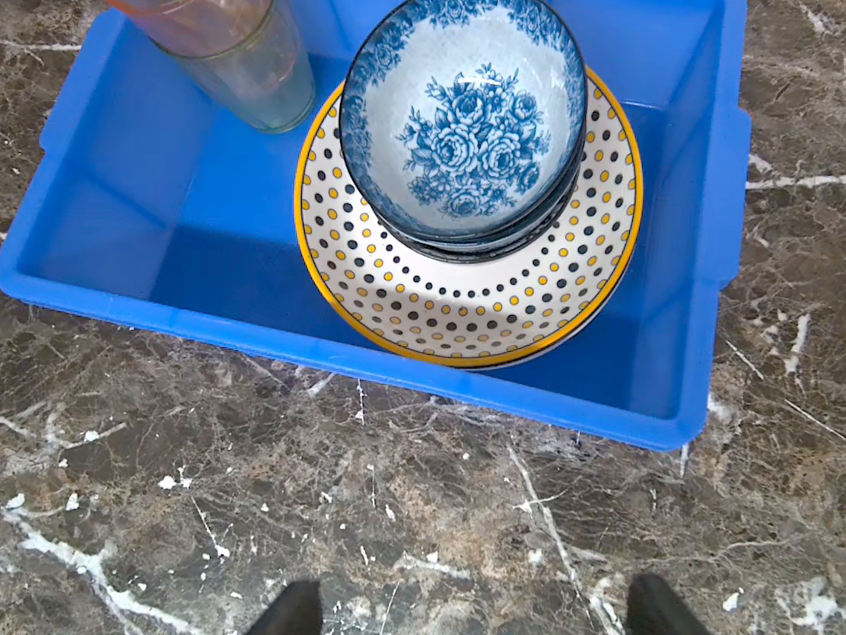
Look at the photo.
**How far are the pincers' tips from the dotted yellow-rimmed plate near (472,316)?
1: 22 cm
2: 11 cm
3: 45 cm
4: 5 cm**
1: 22 cm

**how far forward must the claw go to be level with the blue-and-white flower bowl near (462,110)
1: 24 cm
2: 16 cm**
1: 24 cm

**Determine whether the gripper is lined up with the blue-and-white flower bowl near (462,110) to a tolerance of 2 cm.
1: No
2: Yes**
1: No

